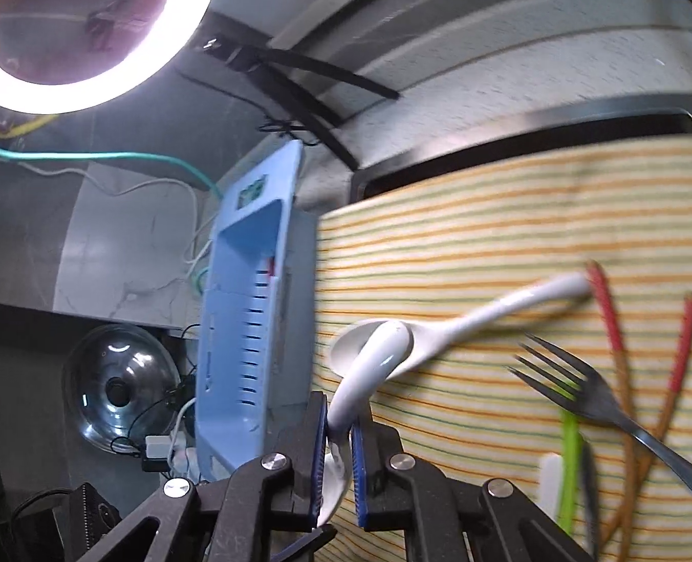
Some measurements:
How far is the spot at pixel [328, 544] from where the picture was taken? 20.3 centimeters, roughly.
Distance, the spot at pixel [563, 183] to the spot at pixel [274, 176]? 25.1 centimeters
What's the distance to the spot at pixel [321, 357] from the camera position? 26.0 centimeters or so.
